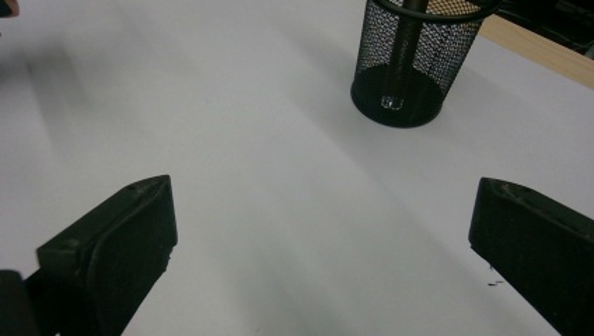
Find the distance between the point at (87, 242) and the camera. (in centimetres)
5.5 centimetres.
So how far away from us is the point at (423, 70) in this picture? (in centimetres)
21.5 centimetres.
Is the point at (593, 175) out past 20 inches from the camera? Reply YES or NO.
NO.
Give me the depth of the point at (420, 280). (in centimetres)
18.7 centimetres.
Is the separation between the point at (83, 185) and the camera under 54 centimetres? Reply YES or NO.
YES.
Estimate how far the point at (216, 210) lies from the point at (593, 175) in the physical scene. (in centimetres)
28.4 centimetres.
